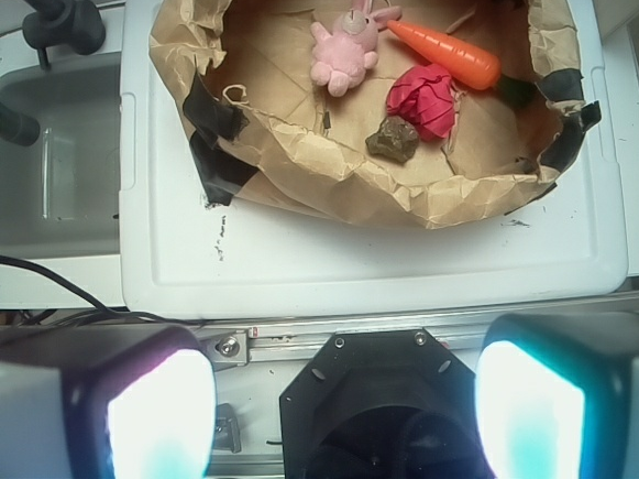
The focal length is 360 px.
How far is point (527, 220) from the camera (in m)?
0.285
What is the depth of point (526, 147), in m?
0.284
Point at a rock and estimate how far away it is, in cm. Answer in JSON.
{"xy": [393, 140], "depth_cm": 27.8}
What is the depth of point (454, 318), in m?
0.281
